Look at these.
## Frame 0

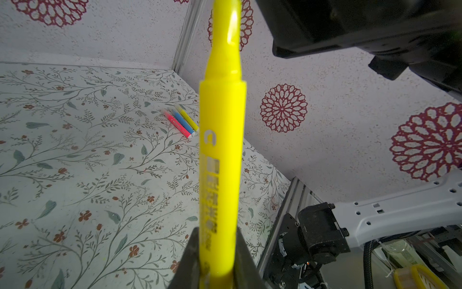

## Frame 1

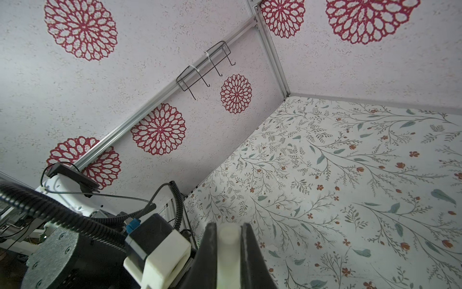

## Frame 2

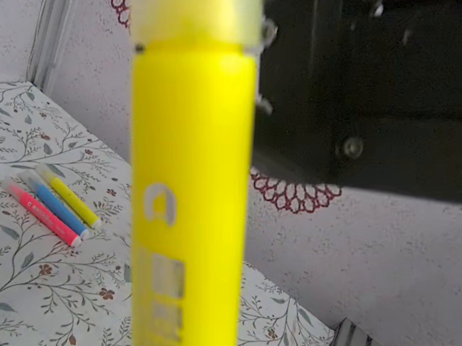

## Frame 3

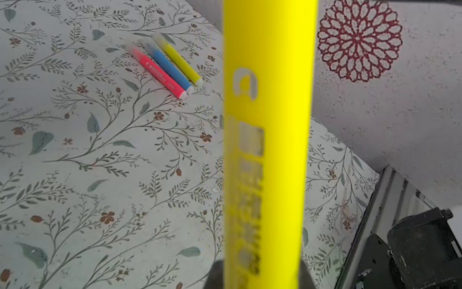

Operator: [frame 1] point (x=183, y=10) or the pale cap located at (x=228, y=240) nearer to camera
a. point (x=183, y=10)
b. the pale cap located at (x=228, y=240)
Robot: b.
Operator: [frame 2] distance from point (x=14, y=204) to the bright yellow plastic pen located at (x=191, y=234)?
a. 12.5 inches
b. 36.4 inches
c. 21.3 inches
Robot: c.
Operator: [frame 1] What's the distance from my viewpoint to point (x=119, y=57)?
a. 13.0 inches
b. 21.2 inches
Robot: b.
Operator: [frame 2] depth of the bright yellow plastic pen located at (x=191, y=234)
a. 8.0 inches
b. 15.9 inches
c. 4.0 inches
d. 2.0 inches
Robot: d.
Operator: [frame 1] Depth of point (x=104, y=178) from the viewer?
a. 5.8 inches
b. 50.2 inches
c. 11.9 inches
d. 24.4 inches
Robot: d.
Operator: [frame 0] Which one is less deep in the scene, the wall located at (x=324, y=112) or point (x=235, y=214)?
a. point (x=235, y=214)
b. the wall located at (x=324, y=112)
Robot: a.
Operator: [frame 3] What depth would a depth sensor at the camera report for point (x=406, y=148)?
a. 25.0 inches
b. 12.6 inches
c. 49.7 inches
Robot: a.
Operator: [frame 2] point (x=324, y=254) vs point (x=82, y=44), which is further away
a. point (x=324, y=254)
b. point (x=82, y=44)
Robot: b.
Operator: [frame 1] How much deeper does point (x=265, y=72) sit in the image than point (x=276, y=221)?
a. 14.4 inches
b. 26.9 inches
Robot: a.
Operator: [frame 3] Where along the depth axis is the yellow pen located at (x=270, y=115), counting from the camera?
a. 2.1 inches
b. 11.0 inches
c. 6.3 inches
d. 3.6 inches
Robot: a.
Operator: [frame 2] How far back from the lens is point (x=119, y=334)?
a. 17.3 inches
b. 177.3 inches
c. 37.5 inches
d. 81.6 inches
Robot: a.
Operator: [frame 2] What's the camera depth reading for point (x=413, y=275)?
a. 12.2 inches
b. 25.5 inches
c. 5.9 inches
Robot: b.
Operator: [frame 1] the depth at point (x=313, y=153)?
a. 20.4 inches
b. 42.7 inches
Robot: a.
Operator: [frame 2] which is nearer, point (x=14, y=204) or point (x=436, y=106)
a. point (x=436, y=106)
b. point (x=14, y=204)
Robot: a.
